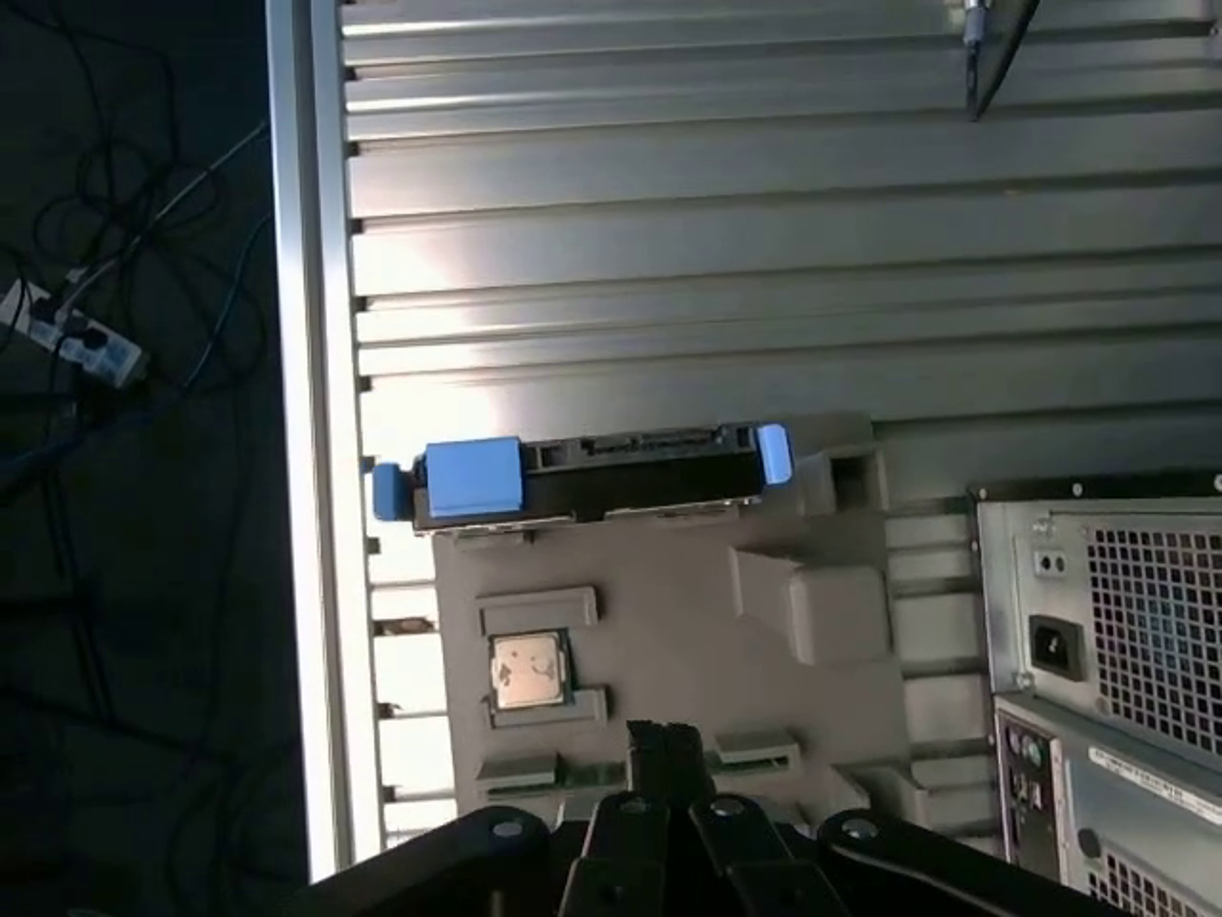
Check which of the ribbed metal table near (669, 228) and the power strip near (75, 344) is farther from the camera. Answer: power strip
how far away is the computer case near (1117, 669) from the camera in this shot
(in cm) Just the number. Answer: 29
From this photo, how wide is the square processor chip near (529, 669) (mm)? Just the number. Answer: 37
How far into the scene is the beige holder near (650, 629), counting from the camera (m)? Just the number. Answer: 0.36
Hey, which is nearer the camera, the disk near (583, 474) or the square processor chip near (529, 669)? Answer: disk
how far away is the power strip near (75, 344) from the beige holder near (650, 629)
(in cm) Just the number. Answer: 114
